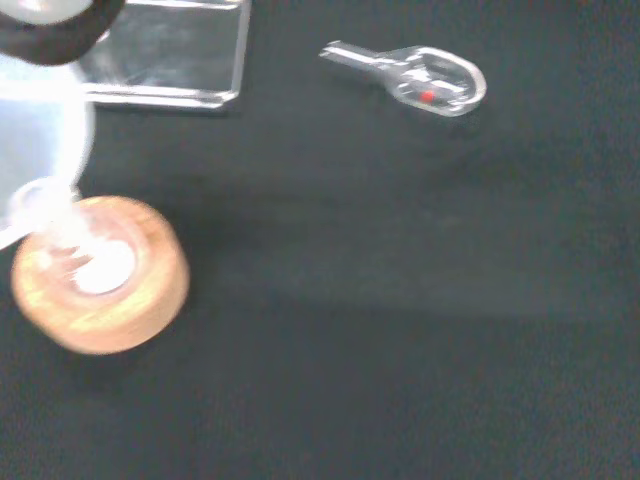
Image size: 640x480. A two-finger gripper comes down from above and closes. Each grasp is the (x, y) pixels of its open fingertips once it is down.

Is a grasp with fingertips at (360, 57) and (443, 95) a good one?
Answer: No

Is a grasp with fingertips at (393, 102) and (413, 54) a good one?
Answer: Yes

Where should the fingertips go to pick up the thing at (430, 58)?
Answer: [[383, 109], [417, 44]]

